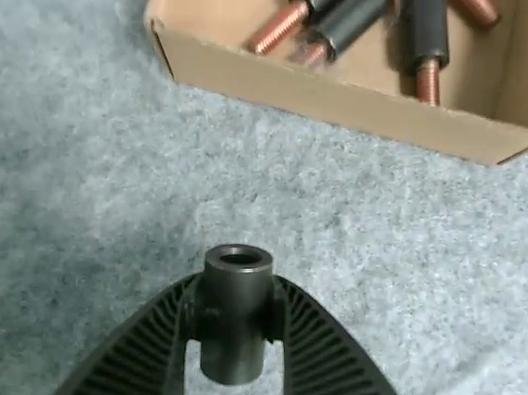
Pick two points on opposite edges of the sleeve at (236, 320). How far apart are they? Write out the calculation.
Real span ≈ 3.8 cm
Opposite edges: (236, 244), (236, 384)
Apparent span = 384 − 244 = 140 px
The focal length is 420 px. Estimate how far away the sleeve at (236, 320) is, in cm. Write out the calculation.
Distance from the camera = focal length × real span ÷ apparent span = 420 × 3.8 ÷ 140 = 11.4 cm
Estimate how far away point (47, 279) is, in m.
0.165
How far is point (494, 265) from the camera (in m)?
0.168
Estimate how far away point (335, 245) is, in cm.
16.9
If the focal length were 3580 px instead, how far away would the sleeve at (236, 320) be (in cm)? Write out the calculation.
Distance from the camera = focal length × real span ÷ apparent span = 3580 × 3.8 ÷ 140 = 97.2 cm
